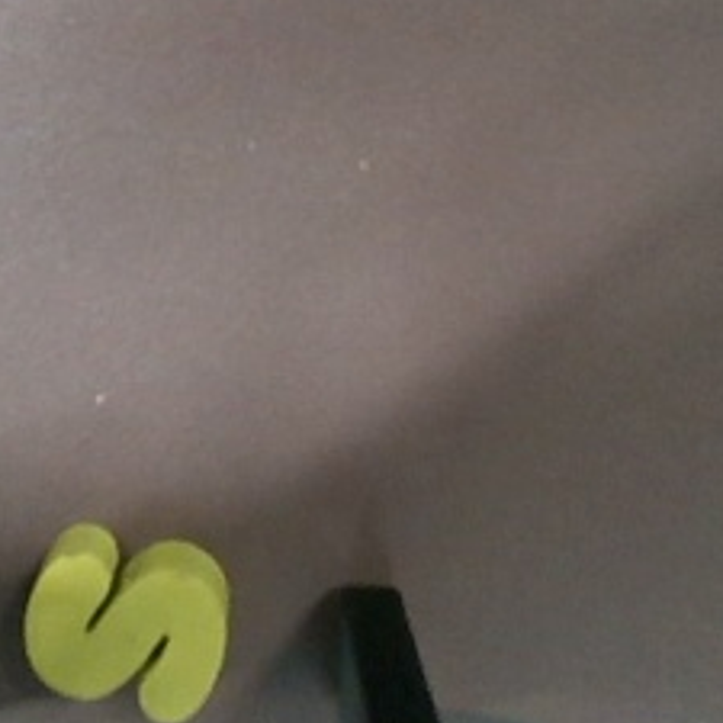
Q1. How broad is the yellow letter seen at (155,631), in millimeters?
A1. 23

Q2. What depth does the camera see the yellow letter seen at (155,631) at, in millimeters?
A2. 148

